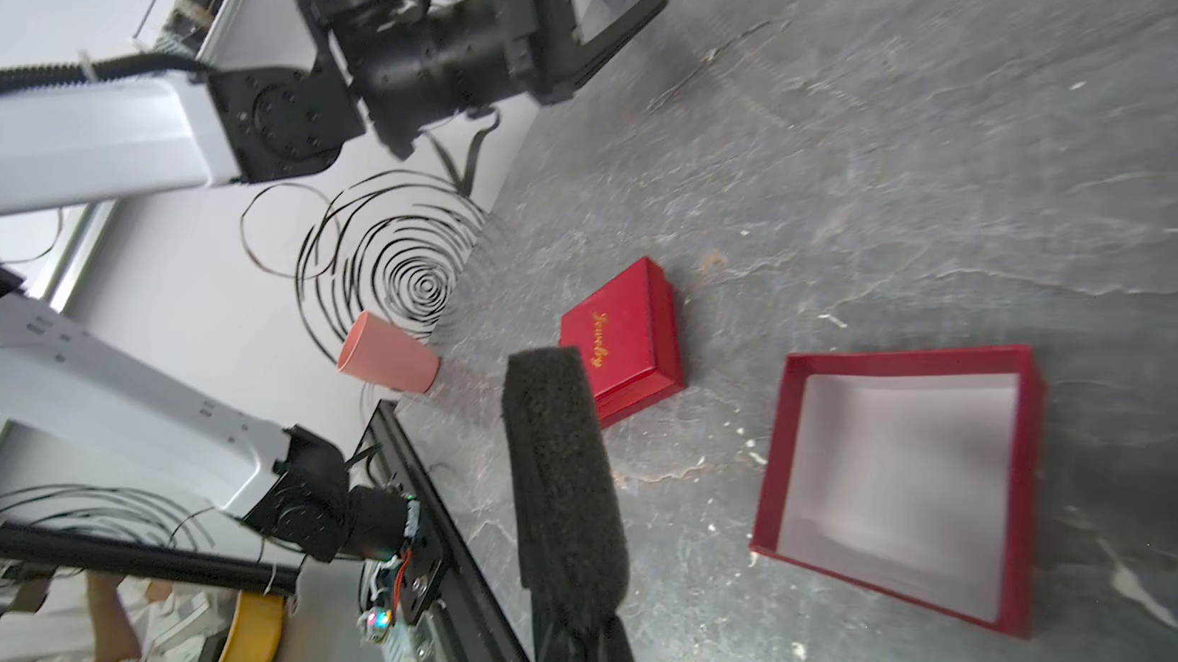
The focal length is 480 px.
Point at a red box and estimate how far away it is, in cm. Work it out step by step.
Position in the image: (622, 326)
Edge pixels: (602, 288), (658, 401)
Apparent span = √((658 - 602)² + (401 - 288)²) = 126 px
Physical span ≈ 8.6 cm
Depth = focal length × physical span / apparent span = 480 × 8.6 / 126 = 32.8 cm
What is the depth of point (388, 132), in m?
0.321
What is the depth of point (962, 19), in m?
0.244
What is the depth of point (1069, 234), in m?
0.179
